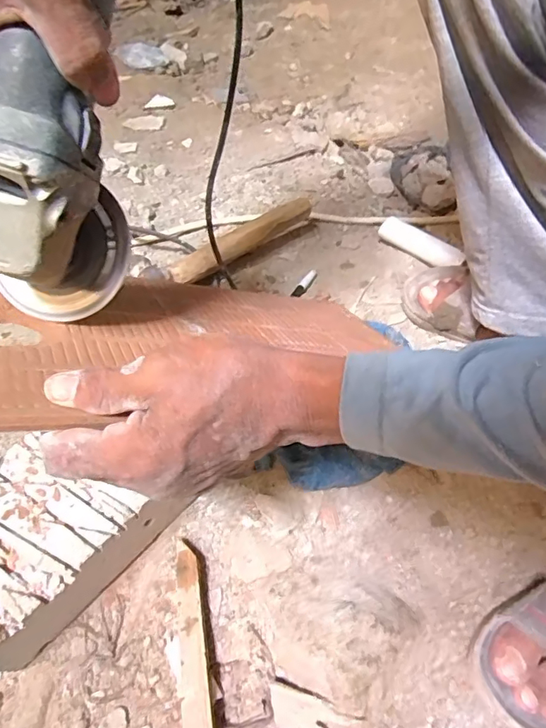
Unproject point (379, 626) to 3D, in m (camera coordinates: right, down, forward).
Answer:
(0.077, 0.190, 0.357)

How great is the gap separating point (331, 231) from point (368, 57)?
562mm

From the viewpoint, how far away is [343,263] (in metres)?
0.65

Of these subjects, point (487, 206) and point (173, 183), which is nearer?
point (487, 206)

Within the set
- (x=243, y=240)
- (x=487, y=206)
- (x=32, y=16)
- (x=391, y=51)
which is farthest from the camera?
(x=391, y=51)

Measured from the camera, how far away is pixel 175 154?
2.640 ft

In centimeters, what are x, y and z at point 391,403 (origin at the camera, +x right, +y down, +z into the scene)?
(5.6, 1.9, 23.1)

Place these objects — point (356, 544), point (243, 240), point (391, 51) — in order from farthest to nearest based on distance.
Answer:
point (391, 51) > point (243, 240) > point (356, 544)

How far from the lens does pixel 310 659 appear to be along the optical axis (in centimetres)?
35.6

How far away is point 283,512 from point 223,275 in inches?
12.19

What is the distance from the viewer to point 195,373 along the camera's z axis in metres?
0.23

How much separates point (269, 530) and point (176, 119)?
2.402 feet

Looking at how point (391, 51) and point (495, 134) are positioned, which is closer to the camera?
point (495, 134)

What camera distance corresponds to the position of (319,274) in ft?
2.07

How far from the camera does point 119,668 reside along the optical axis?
0.38 meters

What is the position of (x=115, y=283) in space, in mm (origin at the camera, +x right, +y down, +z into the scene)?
(-106, -54, 331)

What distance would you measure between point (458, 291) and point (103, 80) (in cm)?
40.8

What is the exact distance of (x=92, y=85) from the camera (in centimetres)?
25.6

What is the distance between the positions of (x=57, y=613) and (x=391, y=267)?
1.718 feet

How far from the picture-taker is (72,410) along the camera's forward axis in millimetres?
250

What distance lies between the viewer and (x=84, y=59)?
241mm

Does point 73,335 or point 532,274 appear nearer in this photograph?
point 73,335

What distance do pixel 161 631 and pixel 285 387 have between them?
273mm
